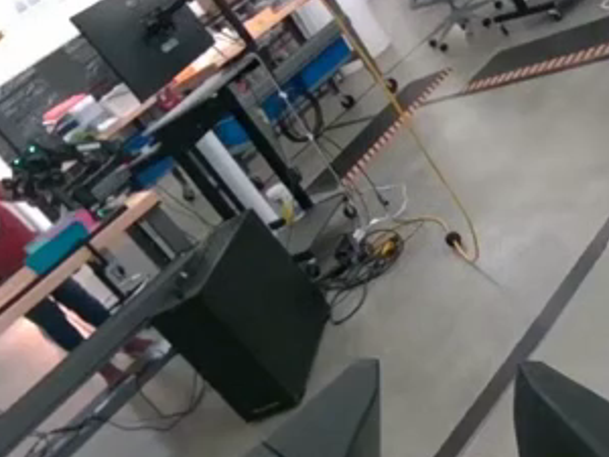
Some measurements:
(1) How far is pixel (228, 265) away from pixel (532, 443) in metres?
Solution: ~2.27 metres
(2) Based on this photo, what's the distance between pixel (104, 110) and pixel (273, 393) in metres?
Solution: ~3.16 metres
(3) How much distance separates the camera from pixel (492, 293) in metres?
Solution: ~2.15 metres
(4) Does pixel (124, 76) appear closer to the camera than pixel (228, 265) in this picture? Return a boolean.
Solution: false
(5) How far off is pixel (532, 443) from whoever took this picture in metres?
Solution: ~0.09 metres
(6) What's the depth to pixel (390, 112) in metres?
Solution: ~4.45 metres
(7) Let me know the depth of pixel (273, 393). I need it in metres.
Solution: ~2.31 metres
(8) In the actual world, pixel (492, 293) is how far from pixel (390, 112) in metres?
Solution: ~2.50 metres
